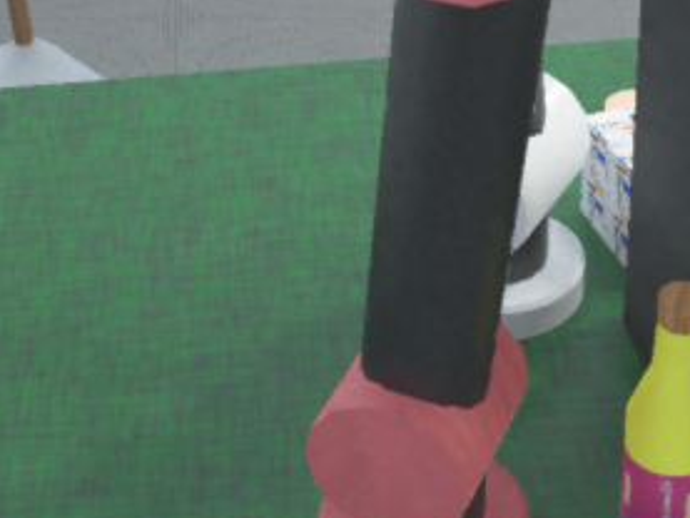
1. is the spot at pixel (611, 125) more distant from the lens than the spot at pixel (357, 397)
yes
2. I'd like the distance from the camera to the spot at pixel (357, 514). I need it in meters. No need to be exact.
1.1 meters
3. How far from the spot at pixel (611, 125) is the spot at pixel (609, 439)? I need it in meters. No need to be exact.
0.3 meters
